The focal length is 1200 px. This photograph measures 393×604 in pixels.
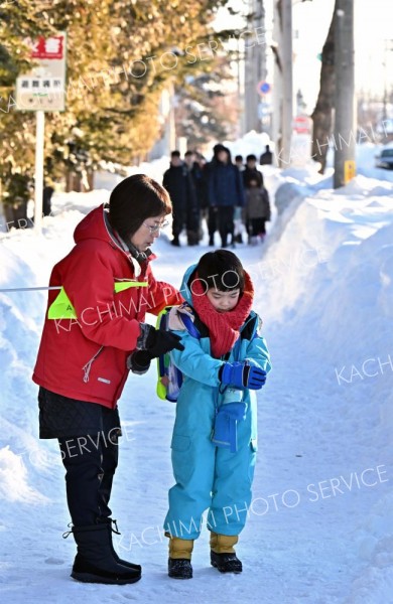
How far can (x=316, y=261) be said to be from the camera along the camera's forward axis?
39.4 feet

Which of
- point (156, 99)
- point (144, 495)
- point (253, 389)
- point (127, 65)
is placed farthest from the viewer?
point (156, 99)

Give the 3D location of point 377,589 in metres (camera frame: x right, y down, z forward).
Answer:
(0.59, 0.94, 3.92)

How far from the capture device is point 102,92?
52.3ft

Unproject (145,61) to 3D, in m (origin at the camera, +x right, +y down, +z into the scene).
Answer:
(-0.91, -4.31, 21.55)

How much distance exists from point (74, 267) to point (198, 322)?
567 millimetres

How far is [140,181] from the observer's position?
4.54 meters

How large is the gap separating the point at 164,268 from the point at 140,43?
307 centimetres

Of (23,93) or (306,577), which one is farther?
(23,93)

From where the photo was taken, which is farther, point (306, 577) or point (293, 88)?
point (293, 88)

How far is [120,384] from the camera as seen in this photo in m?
4.61

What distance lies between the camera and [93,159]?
1670 centimetres

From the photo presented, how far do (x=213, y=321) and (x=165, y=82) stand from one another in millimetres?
19841

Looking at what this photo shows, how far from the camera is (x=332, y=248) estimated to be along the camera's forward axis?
11.9 meters

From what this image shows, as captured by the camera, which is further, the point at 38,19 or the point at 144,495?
the point at 38,19

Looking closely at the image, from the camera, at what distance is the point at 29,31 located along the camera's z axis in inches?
446

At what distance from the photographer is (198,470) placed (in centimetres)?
466

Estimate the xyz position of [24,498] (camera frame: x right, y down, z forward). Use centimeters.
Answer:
(-85, 97, 593)

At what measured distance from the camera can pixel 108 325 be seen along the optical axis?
4.34 m

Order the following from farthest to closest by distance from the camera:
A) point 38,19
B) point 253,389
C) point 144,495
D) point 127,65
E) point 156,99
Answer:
point 156,99, point 127,65, point 38,19, point 144,495, point 253,389

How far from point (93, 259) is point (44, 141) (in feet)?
37.2

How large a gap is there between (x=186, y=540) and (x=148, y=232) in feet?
3.98

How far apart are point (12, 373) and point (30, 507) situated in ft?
6.12
